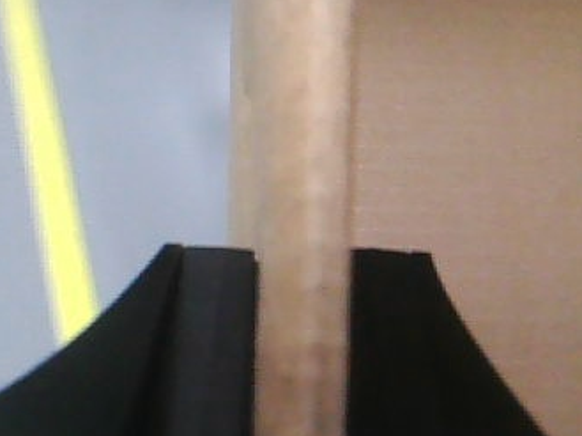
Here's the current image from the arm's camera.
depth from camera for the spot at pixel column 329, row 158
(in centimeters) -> 9.6 cm or so.
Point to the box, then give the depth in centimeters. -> column 577, row 249, 31.6 cm
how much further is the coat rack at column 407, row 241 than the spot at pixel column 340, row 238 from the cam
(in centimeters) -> I'd need a view that shows the coat rack, and this one doesn't.
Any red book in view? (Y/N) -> N
